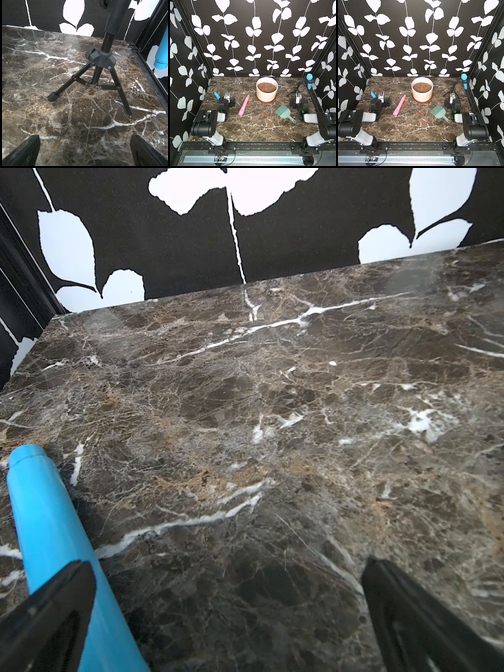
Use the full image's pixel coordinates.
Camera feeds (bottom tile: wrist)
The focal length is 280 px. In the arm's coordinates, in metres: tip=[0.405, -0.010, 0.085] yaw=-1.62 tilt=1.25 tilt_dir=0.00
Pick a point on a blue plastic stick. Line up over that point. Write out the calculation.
Blue plastic stick: pixel (49, 516)
Going straight down, the gripper lands at: (250, 619)
Error right in the image ≈ -0.115 m
Error up in the image ≈ 0.046 m
Image right, in the arm's axes = (cos(yaw), sin(yaw)) = (cos(-1.62), sin(-1.62)) = (-0.049, -0.999)
Image up, in the arm's axes = (-sin(yaw), cos(yaw)) = (0.999, -0.049)
Move = error right · image right + error up · image up = -0.115 · (-0.049, -0.999) + 0.046 · (0.999, -0.049) = (0.052, 0.113) m
Goal = tip + move = (0.405, -0.010) + (0.052, 0.113) = (0.457, 0.103) m
Distance to move = √(0.052² + 0.113²) = 0.124 m
Lined up before the move (within 0.02 m)? 0.124 ≥ 0.02, so no
